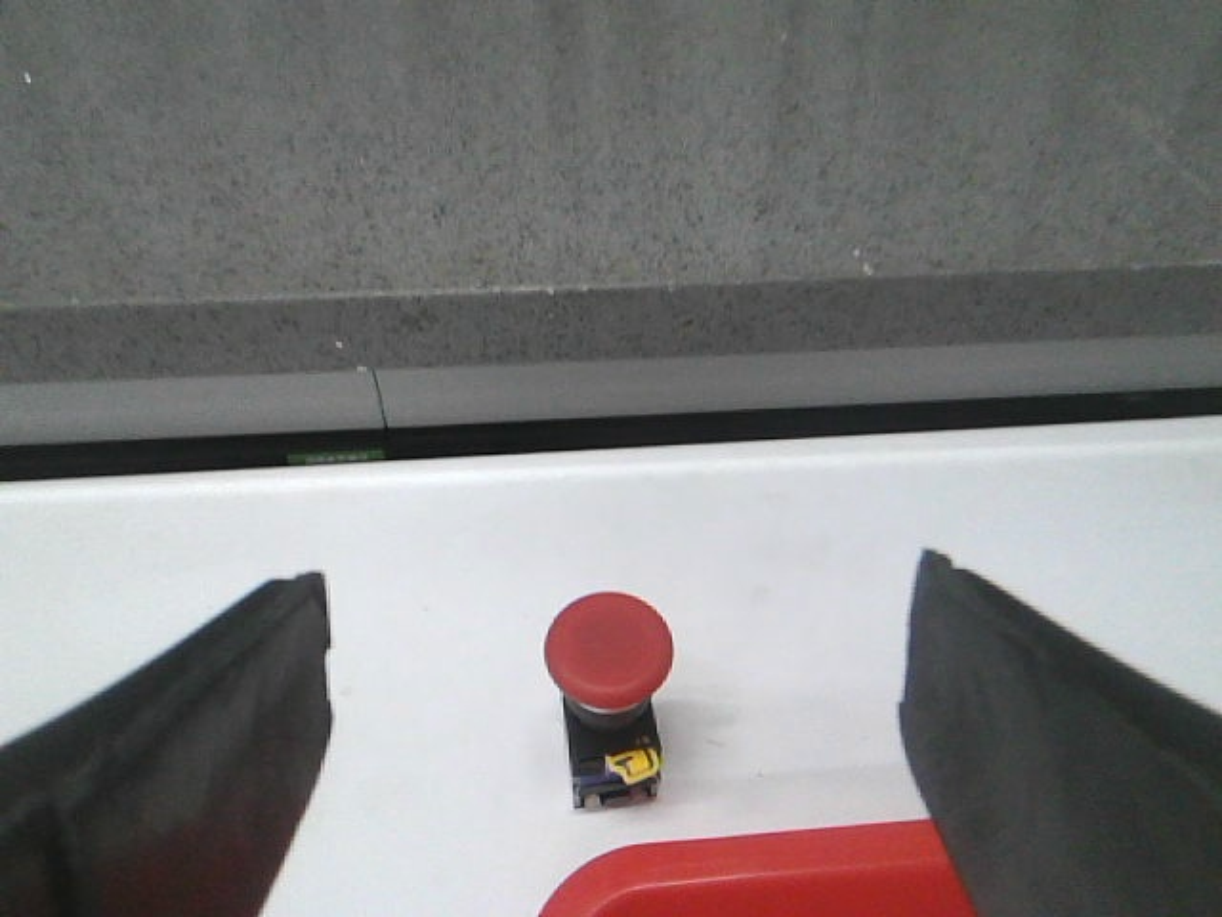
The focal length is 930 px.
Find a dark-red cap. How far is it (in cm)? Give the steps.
Position in the image: (608, 650)
Opposite edges: (545, 651), (673, 651)
Span in the image = 673 − 545 = 128 px
Physical span ≈ 3.8 cm
Distance from the camera = focal length × physical span / span in the image = 930 × 3.8 / 128 = 27.6 cm
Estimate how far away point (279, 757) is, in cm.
9.6
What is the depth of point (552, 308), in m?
0.38
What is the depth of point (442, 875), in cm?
30.1
